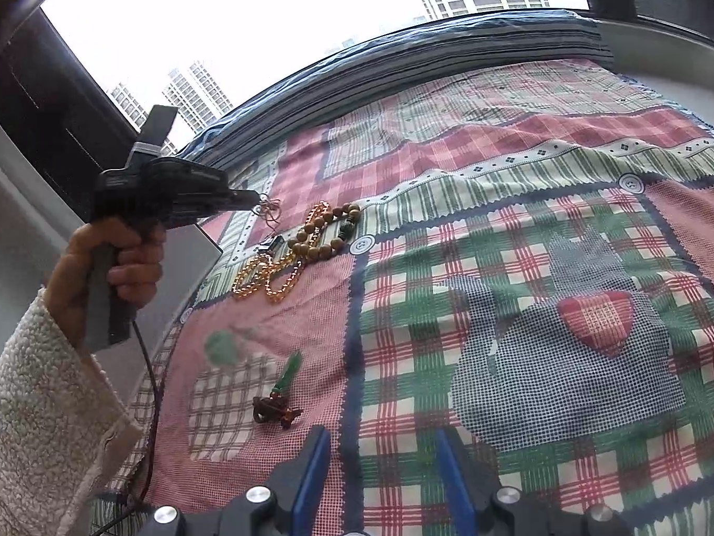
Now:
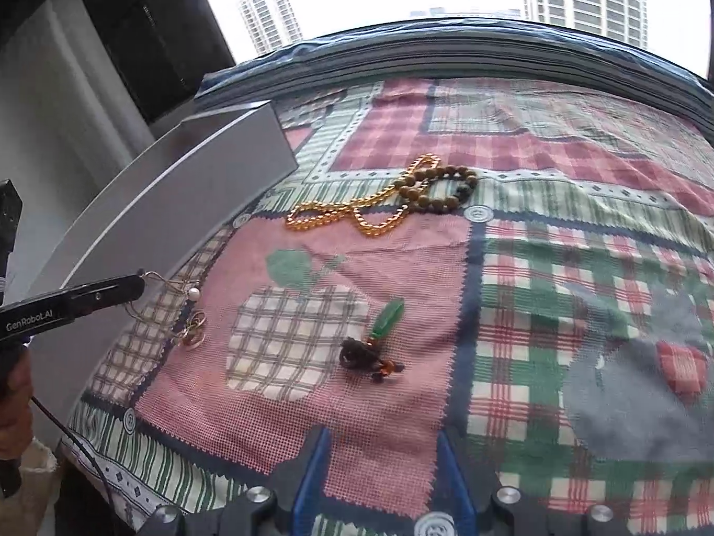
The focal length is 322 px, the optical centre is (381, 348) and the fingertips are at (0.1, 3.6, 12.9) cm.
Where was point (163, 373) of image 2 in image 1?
[149, 460]
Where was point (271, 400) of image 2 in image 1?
[217, 463]
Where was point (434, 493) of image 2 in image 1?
[345, 516]
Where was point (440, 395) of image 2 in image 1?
[334, 428]
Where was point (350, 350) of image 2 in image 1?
[258, 407]
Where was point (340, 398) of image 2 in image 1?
[261, 448]
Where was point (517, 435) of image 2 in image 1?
[408, 447]
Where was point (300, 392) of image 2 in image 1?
[234, 451]
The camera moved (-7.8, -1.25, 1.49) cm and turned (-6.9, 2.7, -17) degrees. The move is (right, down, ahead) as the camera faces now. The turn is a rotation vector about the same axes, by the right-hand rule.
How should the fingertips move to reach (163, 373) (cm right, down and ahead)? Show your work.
Match in image 1: (149, 460)
Lens distortion: too large to triangulate
Depth by eye ≈ 22.8 cm
Right of the camera ≈ -18.6 cm
Down from the camera ≈ 2.1 cm
Offset = (right, down, depth) − fingertips = (-18.6, 2.1, 22.8) − (0.1, 3.6, 12.9) = (-18.7, -1.5, 9.9) cm
Would closing now pinch that exact spot? no
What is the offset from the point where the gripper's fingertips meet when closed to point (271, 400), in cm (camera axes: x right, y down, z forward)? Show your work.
Match in image 1: (217, 463)
Lens distortion: too large to triangulate
Depth by eye ≈ 18.7 cm
Right of the camera ≈ -6.7 cm
Down from the camera ≈ 3.2 cm
Offset = (right, down, depth) − fingertips = (-6.7, 3.2, 18.7) − (0.1, 3.6, 12.9) = (-6.8, -0.4, 5.8) cm
Would closing now pinch that exact spot? no
